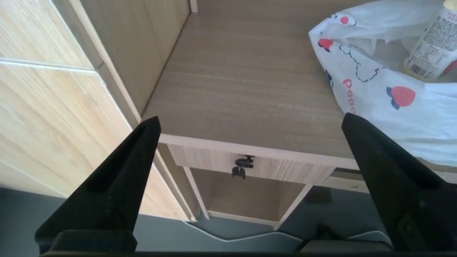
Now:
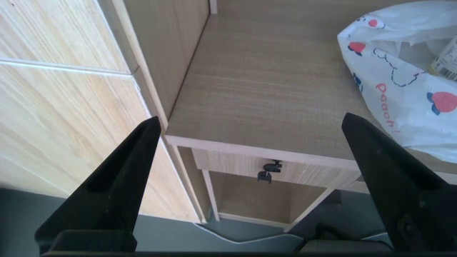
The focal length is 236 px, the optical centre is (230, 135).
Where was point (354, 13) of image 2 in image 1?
[334, 11]
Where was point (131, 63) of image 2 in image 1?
[95, 58]
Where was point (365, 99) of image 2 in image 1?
[336, 95]
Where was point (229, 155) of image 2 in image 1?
[204, 151]
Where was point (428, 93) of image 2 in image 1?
[388, 88]
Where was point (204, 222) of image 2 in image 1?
[194, 220]
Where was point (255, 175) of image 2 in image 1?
[230, 171]
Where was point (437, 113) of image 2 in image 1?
[396, 108]
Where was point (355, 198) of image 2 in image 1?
[345, 197]
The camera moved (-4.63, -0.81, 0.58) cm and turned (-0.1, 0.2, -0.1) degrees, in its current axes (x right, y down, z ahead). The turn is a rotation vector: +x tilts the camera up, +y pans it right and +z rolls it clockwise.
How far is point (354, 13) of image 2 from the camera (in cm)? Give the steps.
In image 1: (334, 11)
Lens distortion: small
Without the rotation = (334, 11) rotated by (0.1, -0.2, 0.1) degrees = (333, 11)
Disparity in x = 333 - 354 = -21 px
Pixels from centre = 333 - 230 = 103 px
Depth = (focal length * move right - pixels from centre * move ahead) / disparity = (236 * (-4.63) - 103 * 0.58) / (-21) = (-1092.68 - 59.74) / (-21) = -1152.42 / (-21) = 54.9 cm
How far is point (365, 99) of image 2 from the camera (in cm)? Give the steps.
In image 1: (336, 95)
Lens distortion: small
Without the rotation = (336, 95) rotated by (0.1, -0.2, 0.1) degrees = (335, 95)
Disparity in x = 335 - 365 = -30 px
Pixels from centre = 335 - 230 = 105 px
Depth = (focal length * move right - pixels from centre * move ahead) / disparity = (236 * (-4.63) - 105 * 0.58) / (-30) = (-1092.68 - 60.9) / (-30) = -1153.58 / (-30) = 38.5 cm
